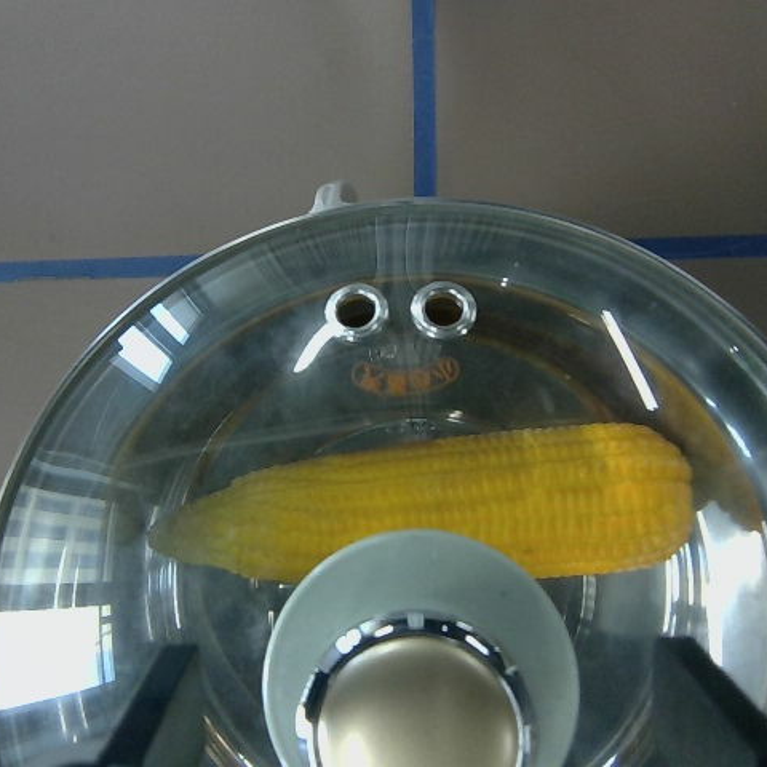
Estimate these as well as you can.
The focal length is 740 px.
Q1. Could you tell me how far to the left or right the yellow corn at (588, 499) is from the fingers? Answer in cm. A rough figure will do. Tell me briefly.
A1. About 6 cm to the right, I think.

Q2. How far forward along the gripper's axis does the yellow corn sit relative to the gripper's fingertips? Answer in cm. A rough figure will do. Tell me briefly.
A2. That'd be 7 cm.

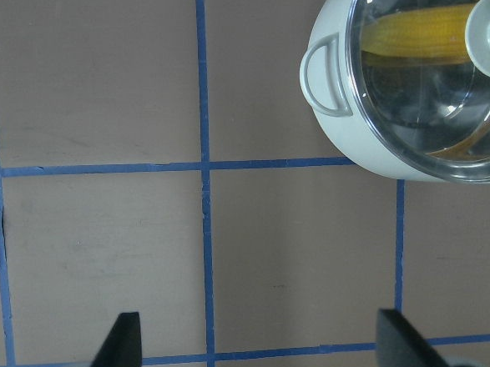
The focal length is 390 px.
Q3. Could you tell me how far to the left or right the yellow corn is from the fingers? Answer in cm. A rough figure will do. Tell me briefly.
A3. About 18 cm to the right, I think.

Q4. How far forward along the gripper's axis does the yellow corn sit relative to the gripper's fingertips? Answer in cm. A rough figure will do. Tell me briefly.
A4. That'd be 23 cm.

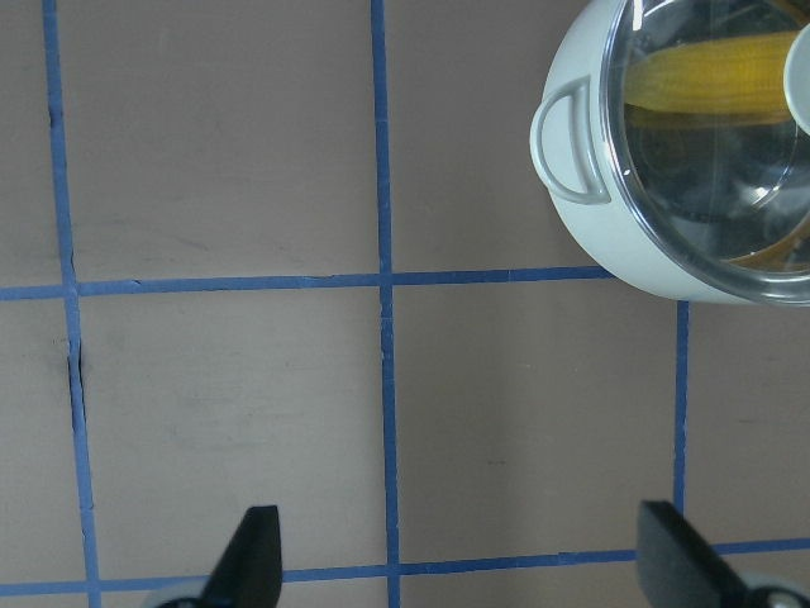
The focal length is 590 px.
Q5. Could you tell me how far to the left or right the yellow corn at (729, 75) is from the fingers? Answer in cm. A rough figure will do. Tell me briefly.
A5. About 19 cm to the right, I think.

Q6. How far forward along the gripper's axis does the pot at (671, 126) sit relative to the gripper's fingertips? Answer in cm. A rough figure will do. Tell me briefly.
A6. That'd be 27 cm.

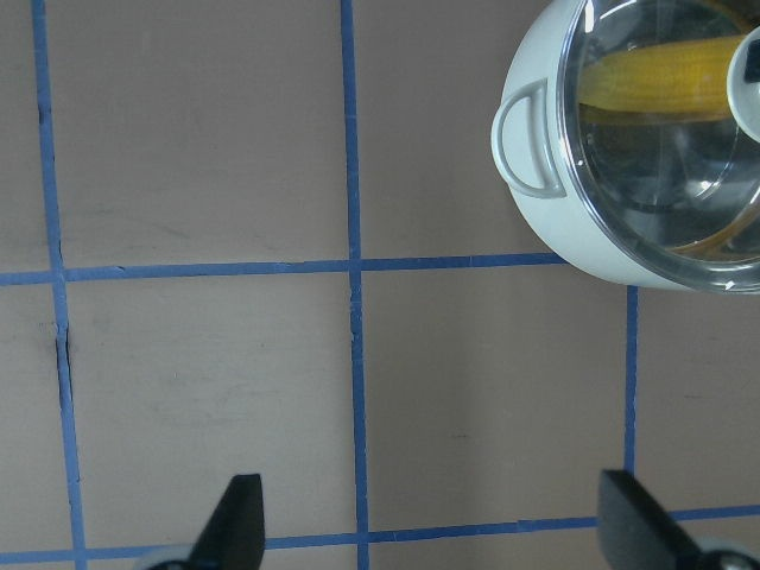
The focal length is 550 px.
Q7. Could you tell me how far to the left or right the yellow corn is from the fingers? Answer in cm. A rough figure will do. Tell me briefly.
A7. About 19 cm to the right, I think.

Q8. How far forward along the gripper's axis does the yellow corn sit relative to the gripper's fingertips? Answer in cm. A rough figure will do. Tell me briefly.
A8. That'd be 23 cm.

